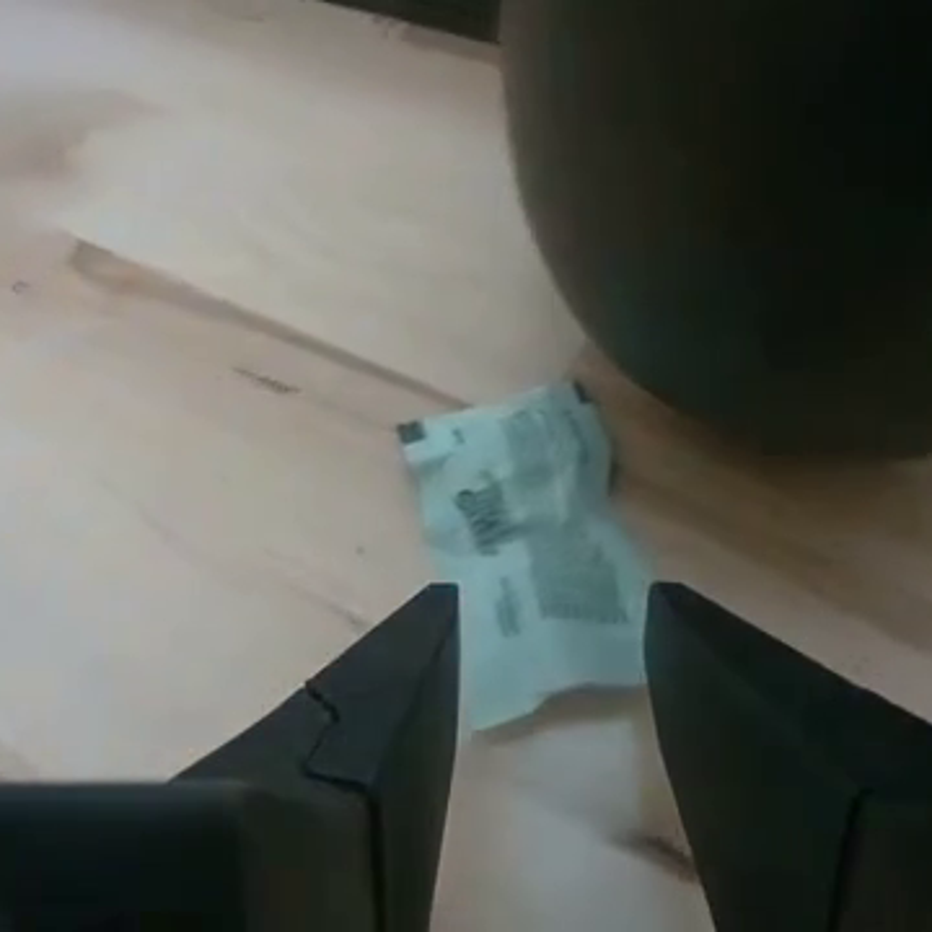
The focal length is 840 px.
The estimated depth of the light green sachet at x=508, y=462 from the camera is 14.7 centimetres.
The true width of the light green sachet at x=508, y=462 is 3.0 centimetres.
